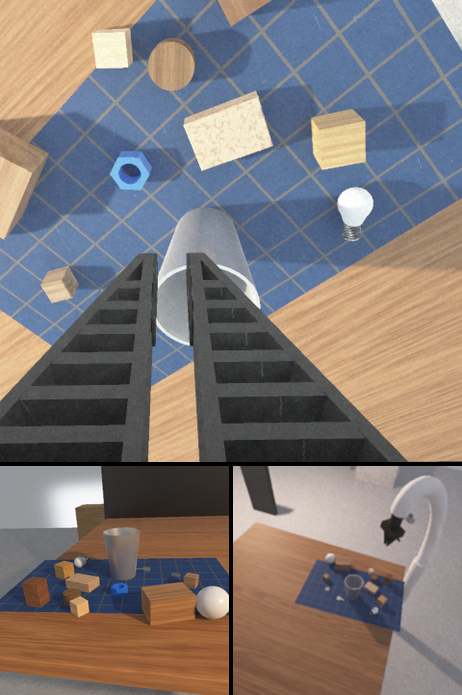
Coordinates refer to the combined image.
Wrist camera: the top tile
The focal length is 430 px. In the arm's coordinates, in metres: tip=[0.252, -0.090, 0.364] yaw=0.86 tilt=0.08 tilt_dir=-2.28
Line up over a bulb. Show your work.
Bulb: at (354, 211)
Spot straight below the gripper: (195, 76)
Offset right in the picture ≈ 0.145 m
Offset up in the picture ≈ -0.109 m
Picture right, in the arm's axes = (cos(yaw), sin(yaw)) = (cos(0.86), sin(0.86)) = (0.652, 0.758)
Picture up, in the arm's axes = (-sin(yaw), cos(yaw)) = (-0.758, 0.652)
Move = offset right · picture right + offset up · picture up = 0.145 · (0.652, 0.758) + (-0.109) · (-0.758, 0.652) = (0.177, 0.039) m
Target = tip + move = (0.252, -0.090) + (0.177, 0.039) = (0.429, -0.051) m
Length of the move = √(0.177² + 0.039²) = 0.181 m
Lined up to begin with (within 0.02 m)? 0.181 ≥ 0.02, so no
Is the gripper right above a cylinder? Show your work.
Cylinder: at (171, 64)
Spot straight below the gripper: (195, 76)
Offset right in the picture ≈ -0.019 m
Offset up in the picture ≈ 0.014 m
Picture right, in the arm's axes = (cos(yaw), sin(yaw)) = (cos(0.86), sin(0.86)) = (0.652, 0.758)
Picture up, in the arm's axes = (-sin(yaw), cos(yaw)) = (-0.758, 0.652)
Move = offset right · picture right + offset up · picture up = -0.019 · (0.652, 0.758) + 0.014 · (-0.758, 0.652) = (-0.023, -0.005) m
Target = tip + move = (0.252, -0.090) + (-0.023, -0.005) = (0.229, -0.095) m
Length of the move = √((-0.023)² + (-0.005)²) = 0.024 m
Lined up (within 0.02 m)? 0.024 ≥ 0.02, so no
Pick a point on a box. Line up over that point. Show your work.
Box: at (228, 131)
Spot straight below the gripper: (195, 76)
Offset right in the picture ≈ 0.028 m
Offset up in the picture ≈ -0.039 m
Picture right, in the arm's axes = (cos(yaw), sin(yaw)) = (cos(0.86), sin(0.86)) = (0.652, 0.758)
Picture up, in the arm's axes = (-sin(yaw), cos(yaw)) = (-0.758, 0.652)
Move = offset right · picture right + offset up · picture up = 0.028 · (0.652, 0.758) + (-0.039) · (-0.758, 0.652) = (0.048, -0.004) m
Target = tip + move = (0.252, -0.090) + (0.048, -0.004) = (0.300, -0.094) m
Length of the move = √(0.048² + (-0.004)²) = 0.048 m
Lined up to begin with (within 0.02 m)? 0.048 ≥ 0.02, so no
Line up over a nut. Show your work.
Nut: at (127, 179)
Spot straight below the gripper: (195, 76)
Offset right in the picture ≈ -0.064 m
Offset up in the picture ≈ -0.092 m
Picture right, in the arm's axes = (cos(yaw), sin(yaw)) = (cos(0.86), sin(0.86)) = (0.652, 0.758)
Picture up, in the arm's axes = (-sin(yaw), cos(yaw)) = (-0.758, 0.652)
Move = offset right · picture right + offset up · picture up = -0.064 · (0.652, 0.758) + (-0.092) · (-0.758, 0.652) = (0.028, -0.108) m
Target = tip + move = (0.252, -0.090) + (0.028, -0.108) = (0.280, -0.198) m
Length of the move = √(0.028² + (-0.108)²) = 0.112 m
Lined up to begin with (within 0.02 m)? 0.112 ≥ 0.02, so no
